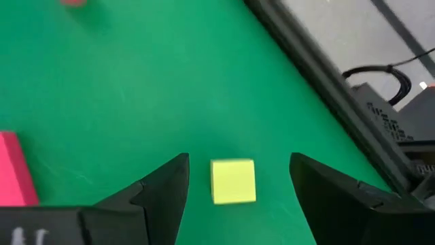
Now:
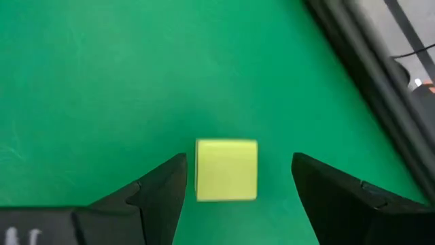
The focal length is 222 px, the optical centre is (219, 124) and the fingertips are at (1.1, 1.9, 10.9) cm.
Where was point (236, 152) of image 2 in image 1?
[239, 167]
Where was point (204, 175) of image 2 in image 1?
[218, 185]
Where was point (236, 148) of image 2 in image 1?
[239, 164]
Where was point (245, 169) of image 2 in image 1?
[246, 178]
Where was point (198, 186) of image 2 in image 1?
[214, 193]
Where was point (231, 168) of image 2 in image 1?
[236, 178]
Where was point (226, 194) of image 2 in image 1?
[234, 198]
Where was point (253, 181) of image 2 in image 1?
[253, 187]
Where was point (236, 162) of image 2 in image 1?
[239, 174]
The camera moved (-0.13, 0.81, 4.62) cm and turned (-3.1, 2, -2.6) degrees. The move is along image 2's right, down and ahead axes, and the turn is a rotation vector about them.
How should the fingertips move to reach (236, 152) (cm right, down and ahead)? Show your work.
Same point in image 1: (239, 167)
Lens distortion: small
Without the rotation = (239, 167) rotated by (3.1, -2, 2.6) degrees = (229, 155)
Shift in x = 229 - 236 = -7 px, too small to triangulate
Depth by eye ≈ 10.9 cm
Right of the camera = (x - centre x) × depth / focal length = (236 - 219) × 10.9 / 222 = 0.8 cm
Down from the camera = (y - centre y) × depth / focal length = (152 - 124) × 10.9 / 222 = 1.4 cm
From the fingertips = (right, down, depth) - fingertips = (0.8, 1.4, 10.9) - (1.1, 1.9, 10.9) = (-0.3, -0.5, 0.0) cm
Between the fingers? yes
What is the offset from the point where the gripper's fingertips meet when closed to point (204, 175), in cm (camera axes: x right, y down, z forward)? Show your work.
Same point in image 1: (218, 185)
Lens distortion: small
Without the rotation = (218, 185) rotated by (3.1, -2, 2.6) degrees = (208, 172)
Shift in x = 208 - 204 = 4 px, too small to triangulate
Depth by eye ≈ 10.6 cm
Right of the camera = (x - centre x) × depth / focal length = (204 - 219) × 10.6 / 222 = -0.7 cm
Down from the camera = (y - centre y) × depth / focal length = (175 - 124) × 10.6 / 222 = 2.4 cm
From the fingertips = (right, down, depth) - fingertips = (-0.7, 2.4, 10.6) - (1.1, 1.9, 10.9) = (-1.8, 0.5, -0.3) cm
Between the fingers? yes
